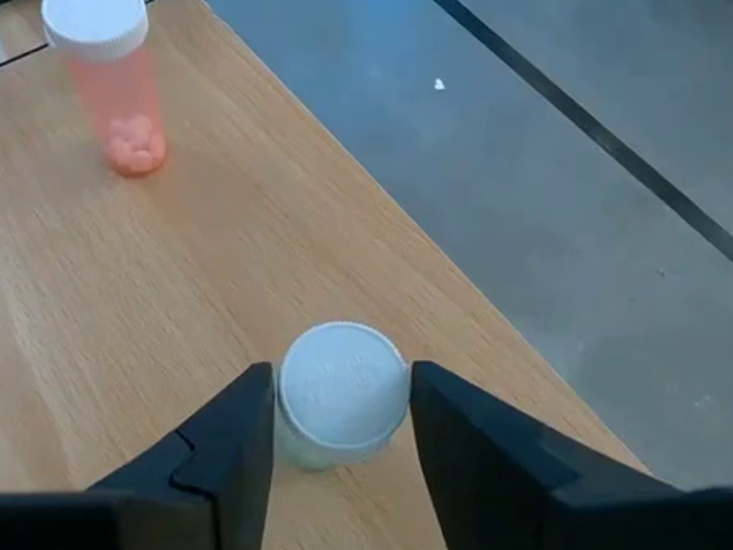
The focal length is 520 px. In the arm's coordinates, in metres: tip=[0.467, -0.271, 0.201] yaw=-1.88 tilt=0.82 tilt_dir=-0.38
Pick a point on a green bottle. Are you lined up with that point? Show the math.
Green bottle: at (341, 386)
Going straight down, the gripper lands at: (352, 382)
Gap right in the image ≈ -0.003 m
Gap up in the image ≈ -0.003 m
Image right, in the arm's axes = (cos(yaw), sin(yaw)) = (cos(-1.88), sin(-1.88)) = (-0.304, -0.953)
Image up, in the arm's axes = (-sin(yaw), cos(yaw)) = (0.953, -0.304)
Move = gap right · image right + gap up · image up = -0.003 · (-0.304, -0.953) + (-0.003) · (0.953, -0.304) = (-0.002, 0.004) m
Goal = tip + move = (0.467, -0.271) + (-0.002, 0.004) = (0.465, -0.267) m
Length of the move = √((-0.002)² + 0.004²) = 0.004 m
Lined up (within 0.02 m)? 0.004 < 0.02, so yes
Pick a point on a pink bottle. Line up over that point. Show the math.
Pink bottle: at (117, 90)
Going straight down, the gripper lands at: (352, 382)
Gap right in the image ≈ -0.064 m
Gap up in the image ≈ 0.089 m
Image right, in the arm's axes = (cos(yaw), sin(yaw)) = (cos(-1.88), sin(-1.88)) = (-0.304, -0.953)
Image up, in the arm's axes = (-sin(yaw), cos(yaw)) = (0.953, -0.304)
Move = gap right · image right + gap up · image up = -0.064 · (-0.304, -0.953) + 0.089 · (0.953, -0.304) = (0.104, 0.034) m
Goal = tip + move = (0.467, -0.271) + (0.104, 0.034) = (0.571, -0.237) m
Length of the move = √(0.104² + 0.034²) = 0.109 m
Already lined up (within 0.02 m)? 0.109 ≥ 0.02, so no
